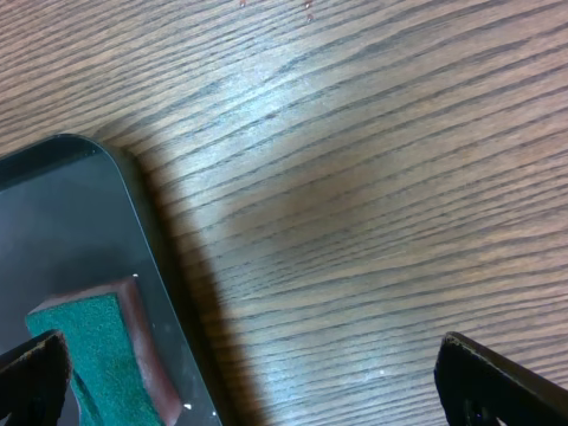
side offset from the jaws to the sponge: left: 2.7 inches
tool tip to the black tray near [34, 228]: 7.2 inches
hand-cam up/down offset from the tool axis to the sponge: down: 4.1 inches
gripper approach offset of the sponge: 3.0 inches
